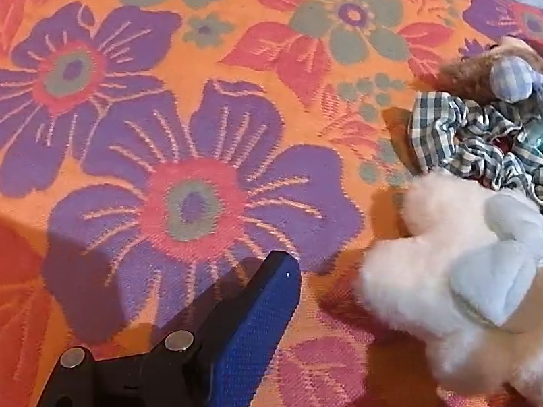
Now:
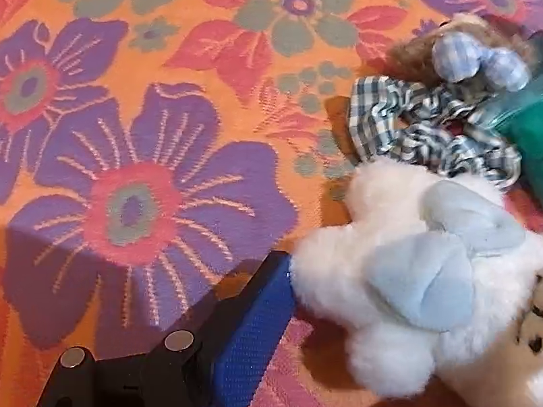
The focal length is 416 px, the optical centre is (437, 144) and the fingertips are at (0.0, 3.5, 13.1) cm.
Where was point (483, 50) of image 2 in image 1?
[536, 74]
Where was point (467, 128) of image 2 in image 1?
[516, 146]
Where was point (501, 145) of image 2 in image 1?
out of view
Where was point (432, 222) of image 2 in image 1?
[502, 233]
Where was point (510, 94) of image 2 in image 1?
out of view
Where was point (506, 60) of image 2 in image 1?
out of view
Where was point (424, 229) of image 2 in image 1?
[496, 239]
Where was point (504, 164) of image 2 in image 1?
out of view
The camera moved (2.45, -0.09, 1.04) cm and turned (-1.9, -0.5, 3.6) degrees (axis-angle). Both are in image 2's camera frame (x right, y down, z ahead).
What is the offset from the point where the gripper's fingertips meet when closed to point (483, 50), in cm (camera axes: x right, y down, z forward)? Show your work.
Match in image 1: (536, 74)
Lens distortion: small
With the camera's turn undone = (536, 74) rotated by (1.9, 0.5, -3.6) degrees = (535, 53)
Disparity in x = 535 - 483 = 52 px
Pixels from centre = 535 - 437 = 98 px
Depth = (focal length · move right - pixels from centre · move ahead) / disparity = (416 · 2.45 - 98 · 1.04) / 52 = (1019.2 - 101.92) / 52 = 917.28 / 52 = 17.6 cm
Right of the camera = (x - centre x) · depth / focal length = (483 - 437) · 17.6 / 416 = 1.9 cm
Down from the camera = (y - centre y) · depth / focal length = (50 - 144) · 17.6 / 416 = -4.0 cm
From the fingertips = (right, down, depth) - fingertips = (1.9, -4.0, 17.6) - (0.0, 3.5, 13.1) = (1.9, -7.5, 4.5) cm
Is that point where the fingertips would close? no
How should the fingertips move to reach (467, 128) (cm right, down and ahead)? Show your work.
Match in image 1: (516, 146)
Lens distortion: small
With the camera's turn undone = (516, 146) rotated by (1.9, 0.5, -3.6) degrees = (519, 127)
Disparity in x = 519 - 467 = 52 px
Pixels from centre = 519 - 437 = 82 px
Depth = (focal length · move right - pixels from centre · move ahead) / disparity = (416 · 2.45 - 82 · 1.04) / 52 = (1019.2 - 85.28) / 52 = 933.92 / 52 = 18.0 cm
Right of the camera = (x - centre x) · depth / focal length = (467 - 437) · 18.0 / 416 = 1.3 cm
Down from the camera = (y - centre y) · depth / focal length = (128 - 144) · 18.0 / 416 = -0.7 cm
From the fingertips = (right, down, depth) - fingertips = (1.3, -0.7, 18.0) - (0.0, 3.5, 13.1) = (1.3, -4.2, 4.9) cm
Is that point where the fingertips would close? no
